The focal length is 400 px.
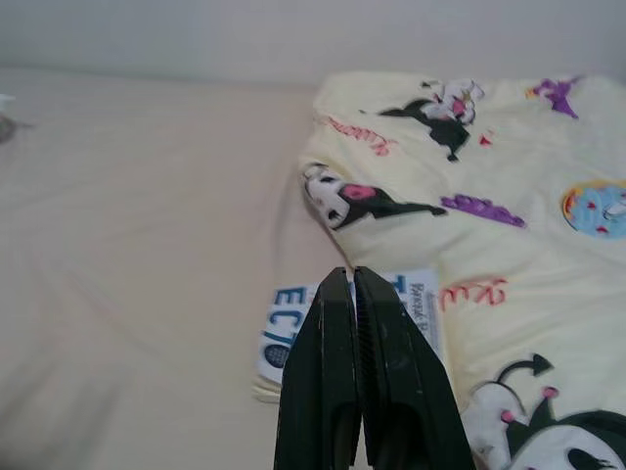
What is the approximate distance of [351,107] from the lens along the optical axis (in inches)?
29.44

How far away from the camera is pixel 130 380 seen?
1.383 ft

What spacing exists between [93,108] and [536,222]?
2.913 ft

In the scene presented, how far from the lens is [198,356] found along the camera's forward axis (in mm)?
439

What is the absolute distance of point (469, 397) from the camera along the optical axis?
1.173 feet

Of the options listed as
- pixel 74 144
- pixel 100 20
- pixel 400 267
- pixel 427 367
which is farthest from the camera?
pixel 100 20

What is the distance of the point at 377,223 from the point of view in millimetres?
478

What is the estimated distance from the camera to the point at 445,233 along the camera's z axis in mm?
444

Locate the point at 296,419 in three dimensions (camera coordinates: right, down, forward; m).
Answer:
(-0.003, 0.032, 0.066)

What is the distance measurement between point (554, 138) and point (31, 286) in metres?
0.824

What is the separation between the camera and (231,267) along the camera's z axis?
20.91 inches

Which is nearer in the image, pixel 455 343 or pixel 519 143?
pixel 455 343

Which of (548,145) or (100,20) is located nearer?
(548,145)

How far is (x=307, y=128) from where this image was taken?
790mm

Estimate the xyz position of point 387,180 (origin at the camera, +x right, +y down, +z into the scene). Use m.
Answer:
(0.109, -0.073, 0.589)

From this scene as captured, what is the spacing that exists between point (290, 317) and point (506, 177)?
39.3 centimetres

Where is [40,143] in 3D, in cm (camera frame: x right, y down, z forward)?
(-54.3, -17.2, 78.3)

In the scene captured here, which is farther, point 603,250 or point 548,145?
point 548,145

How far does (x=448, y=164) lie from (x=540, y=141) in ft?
0.599

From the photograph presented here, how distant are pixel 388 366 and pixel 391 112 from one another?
2.329 feet

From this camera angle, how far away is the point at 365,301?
0.089 m

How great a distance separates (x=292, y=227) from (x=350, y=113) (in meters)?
0.274

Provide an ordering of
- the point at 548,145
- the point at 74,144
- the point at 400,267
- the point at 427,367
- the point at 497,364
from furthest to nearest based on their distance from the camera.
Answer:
the point at 74,144 → the point at 548,145 → the point at 400,267 → the point at 497,364 → the point at 427,367
